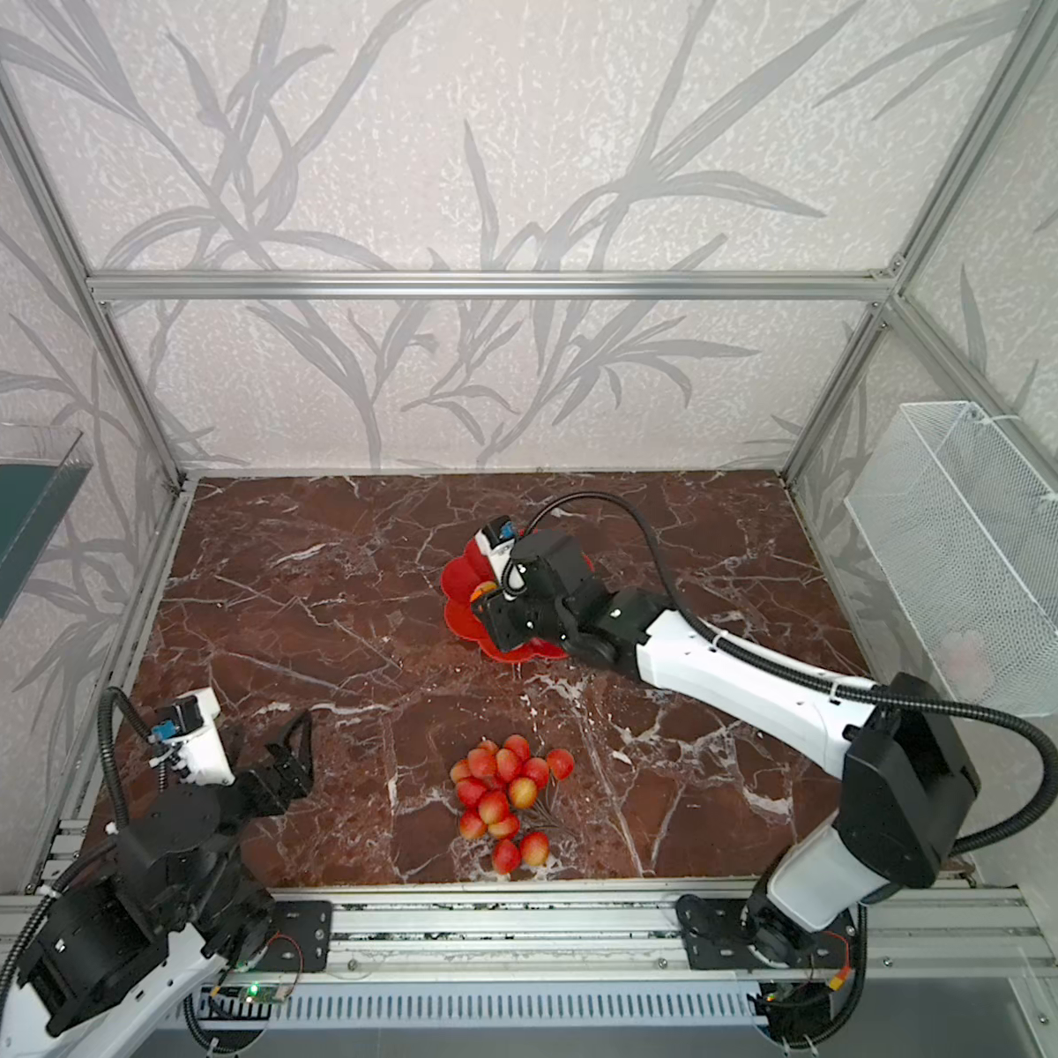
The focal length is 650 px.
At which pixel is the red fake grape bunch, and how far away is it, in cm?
(495, 781), 83.1 cm
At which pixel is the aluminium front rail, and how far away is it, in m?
(375, 933), 0.766 m
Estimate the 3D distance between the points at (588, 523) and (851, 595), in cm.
46.2
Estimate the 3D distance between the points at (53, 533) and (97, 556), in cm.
32.6
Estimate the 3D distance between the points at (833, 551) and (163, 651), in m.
1.155
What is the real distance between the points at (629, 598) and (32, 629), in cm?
78.5
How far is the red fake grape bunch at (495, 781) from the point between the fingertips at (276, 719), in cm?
29.7
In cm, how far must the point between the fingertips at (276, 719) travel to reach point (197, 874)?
20.1
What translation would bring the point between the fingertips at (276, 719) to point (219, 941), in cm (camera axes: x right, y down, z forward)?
-3.2, 19.1, -8.3
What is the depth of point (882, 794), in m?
0.434
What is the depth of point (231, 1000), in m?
0.742
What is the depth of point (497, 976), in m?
0.734
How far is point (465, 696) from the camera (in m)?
0.952
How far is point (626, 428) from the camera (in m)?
1.214
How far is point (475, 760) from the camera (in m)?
0.820
